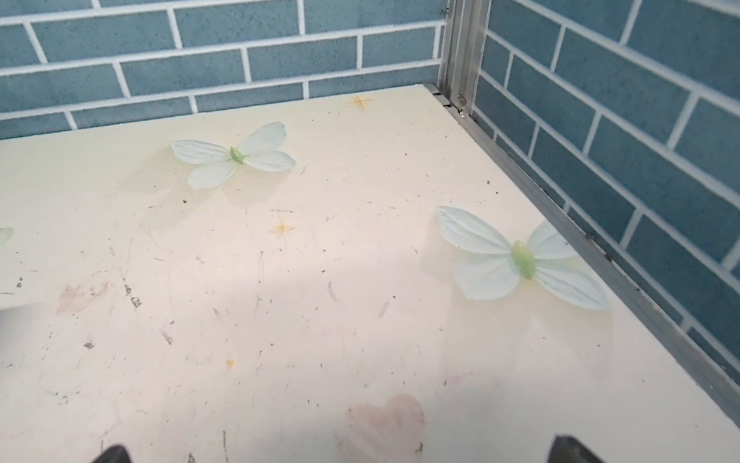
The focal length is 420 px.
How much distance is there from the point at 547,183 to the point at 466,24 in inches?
7.19

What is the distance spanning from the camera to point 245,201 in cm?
31.7

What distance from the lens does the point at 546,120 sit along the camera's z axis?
1.311 ft

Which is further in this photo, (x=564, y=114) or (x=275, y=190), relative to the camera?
(x=564, y=114)

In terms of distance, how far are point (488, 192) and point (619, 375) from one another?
0.486ft

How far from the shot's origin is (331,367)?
0.222 meters

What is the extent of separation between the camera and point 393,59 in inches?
19.28

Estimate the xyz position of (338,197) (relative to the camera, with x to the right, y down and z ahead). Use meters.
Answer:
(-0.025, -0.024, 0.324)

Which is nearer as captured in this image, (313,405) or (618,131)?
(313,405)

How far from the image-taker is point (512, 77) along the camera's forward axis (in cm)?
43.7

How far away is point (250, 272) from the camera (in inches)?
10.44

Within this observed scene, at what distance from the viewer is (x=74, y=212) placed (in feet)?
0.992

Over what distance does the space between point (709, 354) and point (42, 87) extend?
0.589 meters

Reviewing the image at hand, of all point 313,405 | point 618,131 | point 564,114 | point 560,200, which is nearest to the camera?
point 313,405

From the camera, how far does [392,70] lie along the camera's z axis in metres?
0.497

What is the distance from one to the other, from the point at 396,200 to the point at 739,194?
19.8cm

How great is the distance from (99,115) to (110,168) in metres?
0.120

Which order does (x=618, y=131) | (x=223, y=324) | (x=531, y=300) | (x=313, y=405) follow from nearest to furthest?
(x=313, y=405), (x=223, y=324), (x=531, y=300), (x=618, y=131)

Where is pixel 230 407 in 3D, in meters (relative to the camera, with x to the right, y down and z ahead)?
(-0.069, 0.080, 0.203)

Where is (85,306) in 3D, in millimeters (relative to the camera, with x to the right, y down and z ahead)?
(-171, 42, 241)

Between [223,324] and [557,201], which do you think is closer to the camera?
[223,324]

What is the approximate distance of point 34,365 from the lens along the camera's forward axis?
211 mm

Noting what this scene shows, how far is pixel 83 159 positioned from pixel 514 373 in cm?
37.6
